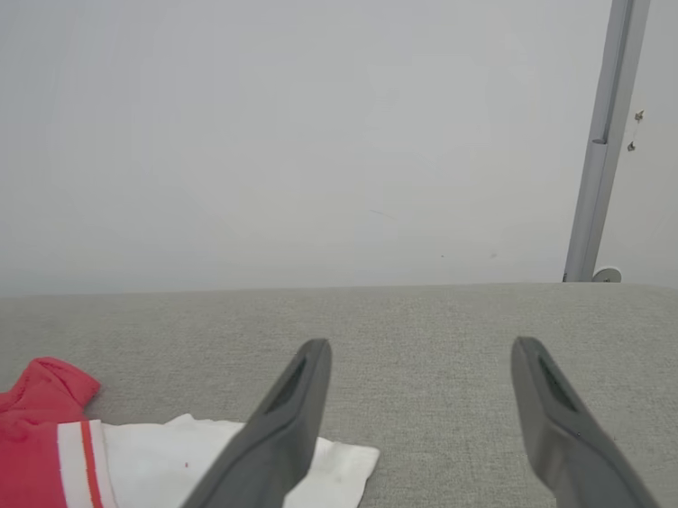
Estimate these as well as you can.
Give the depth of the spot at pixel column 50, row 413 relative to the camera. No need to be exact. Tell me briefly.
282 millimeters from the camera.
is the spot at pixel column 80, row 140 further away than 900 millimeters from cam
No
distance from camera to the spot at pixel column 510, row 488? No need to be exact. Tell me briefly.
Roughly 233 millimeters from the viewpoint.
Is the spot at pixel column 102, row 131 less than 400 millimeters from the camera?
No
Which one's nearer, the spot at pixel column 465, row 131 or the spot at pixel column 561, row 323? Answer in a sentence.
The nearer one is the spot at pixel column 561, row 323.
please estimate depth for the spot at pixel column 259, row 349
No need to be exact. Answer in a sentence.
The camera is 368 millimeters from the spot at pixel column 259, row 349.
